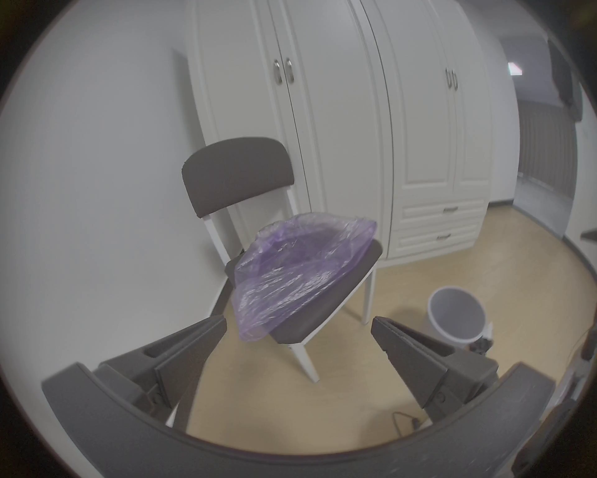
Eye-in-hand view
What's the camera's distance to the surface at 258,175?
Around 0.509m.
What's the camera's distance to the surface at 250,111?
Around 0.521m.
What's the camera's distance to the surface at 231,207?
Around 0.739m.
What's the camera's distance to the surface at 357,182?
Around 0.664m.
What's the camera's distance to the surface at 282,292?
Around 0.306m.
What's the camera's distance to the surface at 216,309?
Around 0.811m.
